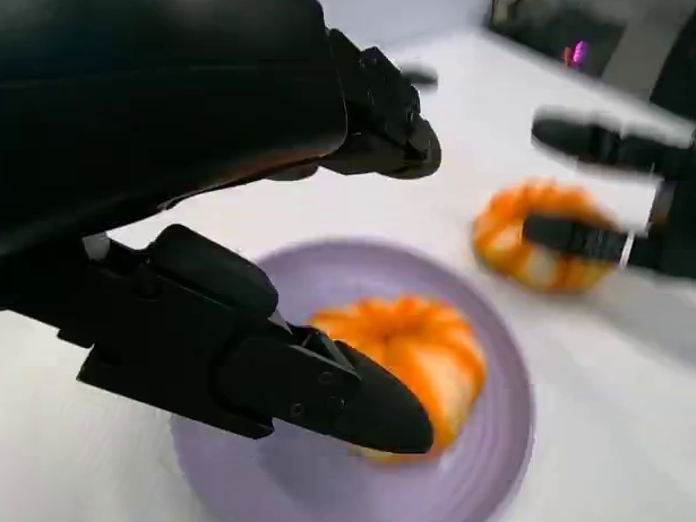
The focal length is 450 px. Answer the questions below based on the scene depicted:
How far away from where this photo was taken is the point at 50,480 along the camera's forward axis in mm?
228

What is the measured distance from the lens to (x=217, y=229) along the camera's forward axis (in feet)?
1.137

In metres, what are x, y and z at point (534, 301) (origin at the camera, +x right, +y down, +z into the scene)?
(0.133, 0.029, 0.315)

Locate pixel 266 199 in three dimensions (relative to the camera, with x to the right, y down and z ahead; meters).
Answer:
(-0.067, -0.051, 0.370)

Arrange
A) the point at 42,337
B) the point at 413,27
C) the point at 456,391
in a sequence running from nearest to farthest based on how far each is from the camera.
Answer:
the point at 456,391
the point at 42,337
the point at 413,27

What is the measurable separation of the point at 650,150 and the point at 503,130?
0.722 feet

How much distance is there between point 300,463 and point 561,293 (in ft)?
0.709

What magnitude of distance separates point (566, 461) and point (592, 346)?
8.4 centimetres

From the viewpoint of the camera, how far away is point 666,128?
0.471 metres

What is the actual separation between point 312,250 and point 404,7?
0.386m

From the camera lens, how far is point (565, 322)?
11.96 inches

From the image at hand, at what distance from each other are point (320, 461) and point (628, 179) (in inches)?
14.79

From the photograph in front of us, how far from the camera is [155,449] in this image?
0.240m

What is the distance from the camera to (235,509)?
0.207 m

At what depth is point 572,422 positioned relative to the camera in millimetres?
259

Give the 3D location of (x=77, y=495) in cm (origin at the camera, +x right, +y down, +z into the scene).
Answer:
(-13.6, 11.9, 22.4)

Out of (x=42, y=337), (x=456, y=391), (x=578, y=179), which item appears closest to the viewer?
(x=456, y=391)

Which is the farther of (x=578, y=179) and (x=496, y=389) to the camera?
(x=578, y=179)

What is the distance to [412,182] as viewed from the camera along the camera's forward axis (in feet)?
1.288

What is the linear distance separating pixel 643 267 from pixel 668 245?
1.8 centimetres

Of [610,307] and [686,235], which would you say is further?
[610,307]

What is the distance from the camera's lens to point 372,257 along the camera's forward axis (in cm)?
31.8
